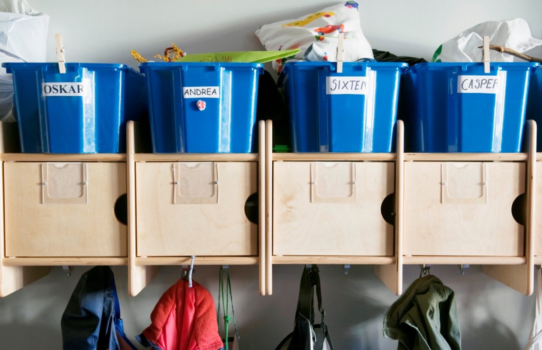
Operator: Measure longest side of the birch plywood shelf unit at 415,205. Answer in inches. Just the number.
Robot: 23.5
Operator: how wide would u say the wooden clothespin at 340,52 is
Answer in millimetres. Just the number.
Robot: 11
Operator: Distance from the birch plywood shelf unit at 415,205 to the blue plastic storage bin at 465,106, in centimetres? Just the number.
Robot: 23.3
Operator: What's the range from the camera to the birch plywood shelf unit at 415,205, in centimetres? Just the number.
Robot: 125.6
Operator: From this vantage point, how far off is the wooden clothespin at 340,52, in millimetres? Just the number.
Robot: 1203
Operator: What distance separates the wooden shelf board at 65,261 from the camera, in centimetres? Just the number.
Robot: 126.0
